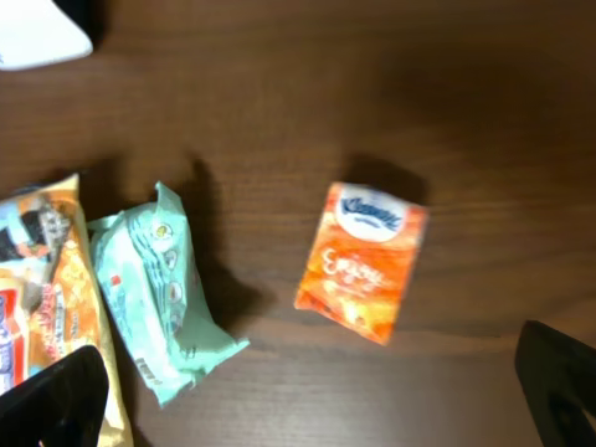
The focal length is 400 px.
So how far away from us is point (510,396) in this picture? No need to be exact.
About 0.22 meters.

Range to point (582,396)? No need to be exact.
About 0.07 meters.

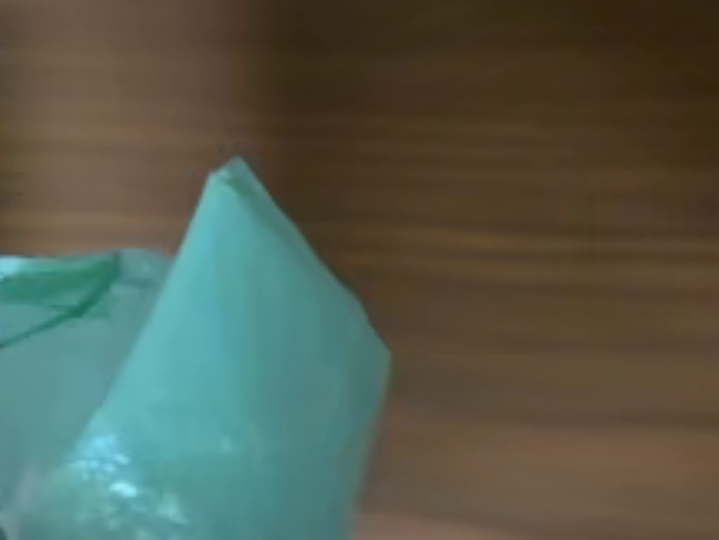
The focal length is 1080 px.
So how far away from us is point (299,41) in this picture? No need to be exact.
About 0.26 meters.

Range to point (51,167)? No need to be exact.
About 0.24 meters.

